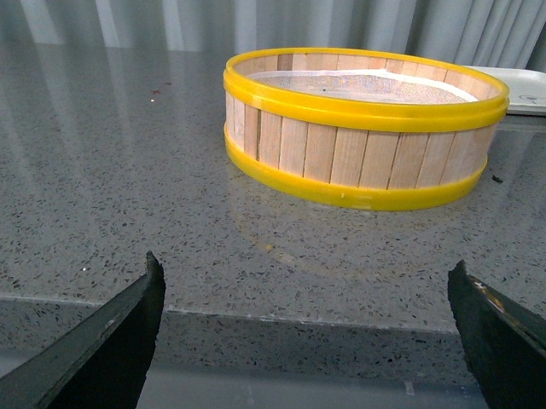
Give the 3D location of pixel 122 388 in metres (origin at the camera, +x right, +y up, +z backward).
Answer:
(-0.034, -0.041, -0.077)

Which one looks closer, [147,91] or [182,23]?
[147,91]

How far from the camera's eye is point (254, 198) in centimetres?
22.5

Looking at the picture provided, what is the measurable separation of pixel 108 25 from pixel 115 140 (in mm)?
556

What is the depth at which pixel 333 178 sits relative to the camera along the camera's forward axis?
21.2 cm

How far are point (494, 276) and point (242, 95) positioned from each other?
7.09 inches

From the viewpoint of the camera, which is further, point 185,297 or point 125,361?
point 185,297

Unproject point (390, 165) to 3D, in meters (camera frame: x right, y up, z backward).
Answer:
(0.070, 0.026, -0.203)

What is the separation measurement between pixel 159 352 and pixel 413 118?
17.9 centimetres

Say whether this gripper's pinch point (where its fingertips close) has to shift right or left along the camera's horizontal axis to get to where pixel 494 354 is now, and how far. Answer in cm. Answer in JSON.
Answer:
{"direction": "right", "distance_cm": 4.5}

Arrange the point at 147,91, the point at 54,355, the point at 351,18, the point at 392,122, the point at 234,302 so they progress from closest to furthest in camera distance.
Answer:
the point at 54,355 → the point at 234,302 → the point at 392,122 → the point at 147,91 → the point at 351,18

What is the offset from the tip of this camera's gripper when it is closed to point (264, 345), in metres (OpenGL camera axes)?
(-0.012, -0.039, -0.050)

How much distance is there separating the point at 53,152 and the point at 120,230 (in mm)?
138

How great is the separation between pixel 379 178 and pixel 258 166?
82 mm

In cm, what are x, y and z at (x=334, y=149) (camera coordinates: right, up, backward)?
(3.7, 3.6, -20.3)

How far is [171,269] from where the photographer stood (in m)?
0.166

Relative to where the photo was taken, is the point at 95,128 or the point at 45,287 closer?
the point at 45,287

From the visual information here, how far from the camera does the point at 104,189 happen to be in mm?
228

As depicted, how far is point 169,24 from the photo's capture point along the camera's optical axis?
2.308ft

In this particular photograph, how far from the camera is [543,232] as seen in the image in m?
0.207

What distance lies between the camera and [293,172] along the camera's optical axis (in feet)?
0.728

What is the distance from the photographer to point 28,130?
0.312 meters

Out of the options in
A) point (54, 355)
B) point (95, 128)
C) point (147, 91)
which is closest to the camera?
point (54, 355)

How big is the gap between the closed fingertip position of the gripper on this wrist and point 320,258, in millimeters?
78

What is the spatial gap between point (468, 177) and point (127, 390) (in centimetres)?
23.5

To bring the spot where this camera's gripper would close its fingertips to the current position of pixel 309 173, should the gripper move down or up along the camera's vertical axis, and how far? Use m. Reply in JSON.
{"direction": "up", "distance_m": 0.044}

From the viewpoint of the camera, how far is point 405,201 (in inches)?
8.48
